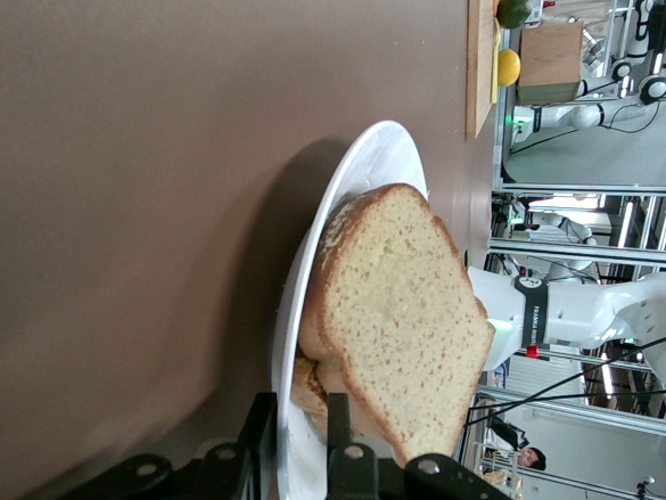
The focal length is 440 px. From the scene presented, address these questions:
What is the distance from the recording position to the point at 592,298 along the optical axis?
740 millimetres

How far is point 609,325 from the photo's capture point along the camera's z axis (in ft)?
2.430

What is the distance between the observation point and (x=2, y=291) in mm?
92

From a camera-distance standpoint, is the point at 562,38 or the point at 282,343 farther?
the point at 562,38

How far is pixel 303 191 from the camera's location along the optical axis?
215mm

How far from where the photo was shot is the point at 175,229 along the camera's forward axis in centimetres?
13.8

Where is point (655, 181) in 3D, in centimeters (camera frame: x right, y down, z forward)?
(140.3, -29.7, 191.3)

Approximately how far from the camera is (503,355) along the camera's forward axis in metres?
0.803

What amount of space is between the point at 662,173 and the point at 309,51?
2.352 meters

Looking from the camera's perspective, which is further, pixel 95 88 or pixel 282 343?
pixel 282 343

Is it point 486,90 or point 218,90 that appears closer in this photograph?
point 218,90

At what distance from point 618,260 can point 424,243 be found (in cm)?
137.1

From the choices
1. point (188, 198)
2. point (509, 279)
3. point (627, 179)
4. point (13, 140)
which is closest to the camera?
point (13, 140)

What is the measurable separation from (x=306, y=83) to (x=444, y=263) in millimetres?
116

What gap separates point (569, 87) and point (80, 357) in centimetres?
298.7

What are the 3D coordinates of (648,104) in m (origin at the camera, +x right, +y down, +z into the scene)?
(1.544, -0.714, 2.154)

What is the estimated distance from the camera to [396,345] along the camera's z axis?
198mm

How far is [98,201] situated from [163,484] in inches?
2.85

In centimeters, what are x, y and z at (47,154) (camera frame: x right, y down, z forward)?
(-6.5, -2.2, 9.9)

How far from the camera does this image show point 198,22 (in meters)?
0.141

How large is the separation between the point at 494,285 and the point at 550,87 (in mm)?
2259

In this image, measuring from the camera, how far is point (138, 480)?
4.10 inches

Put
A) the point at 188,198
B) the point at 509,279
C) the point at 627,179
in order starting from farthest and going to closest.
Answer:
1. the point at 627,179
2. the point at 509,279
3. the point at 188,198
